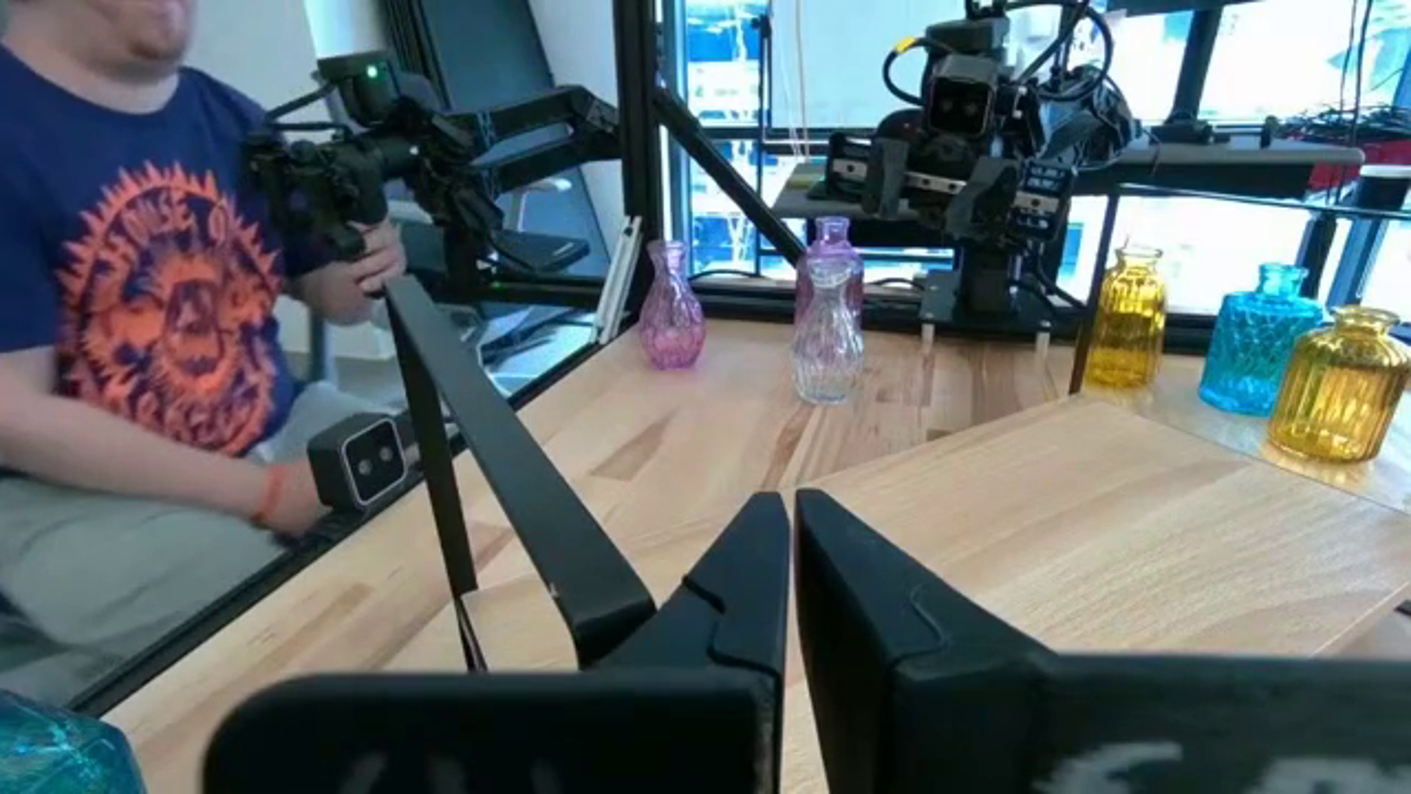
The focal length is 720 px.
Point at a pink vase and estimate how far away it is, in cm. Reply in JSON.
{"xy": [673, 320], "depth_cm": 63.7}
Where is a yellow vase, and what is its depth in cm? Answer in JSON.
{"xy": [1350, 367], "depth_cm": 46.1}
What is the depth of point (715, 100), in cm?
359.5
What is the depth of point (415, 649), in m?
0.34
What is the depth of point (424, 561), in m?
0.40
